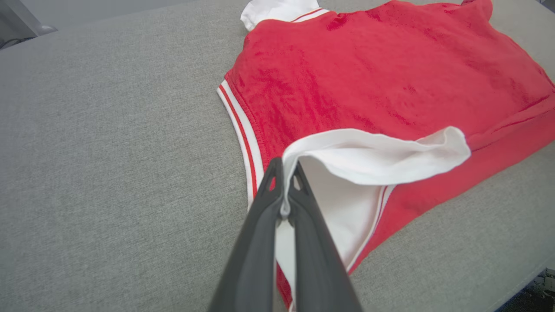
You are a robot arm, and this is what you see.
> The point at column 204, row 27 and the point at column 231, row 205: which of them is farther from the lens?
The point at column 204, row 27
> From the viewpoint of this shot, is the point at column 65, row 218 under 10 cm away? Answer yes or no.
No
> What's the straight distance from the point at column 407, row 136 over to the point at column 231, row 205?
18 cm
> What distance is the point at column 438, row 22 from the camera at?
28 cm
